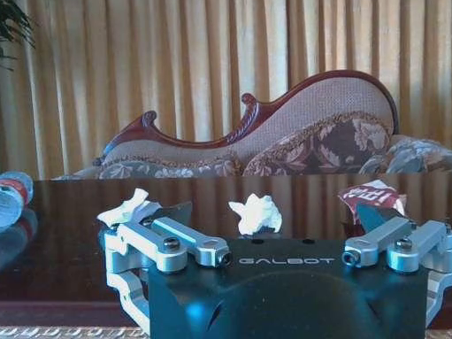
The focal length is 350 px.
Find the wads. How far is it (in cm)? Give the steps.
Location: (255, 214)
Endpoints: (238, 223), (278, 208)
Span in pixels = √((278 - 238)² + (223 - 208)²) = 43 px
True span ≈ 5.8 cm
Depth = focal length × true span / span in pixels = 350 × 5.8 / 43 = 47.2 cm
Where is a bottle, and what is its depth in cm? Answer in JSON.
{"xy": [1, 193], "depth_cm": 50.3}
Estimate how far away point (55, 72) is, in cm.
249.3
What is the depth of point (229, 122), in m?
2.47
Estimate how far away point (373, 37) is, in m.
2.40
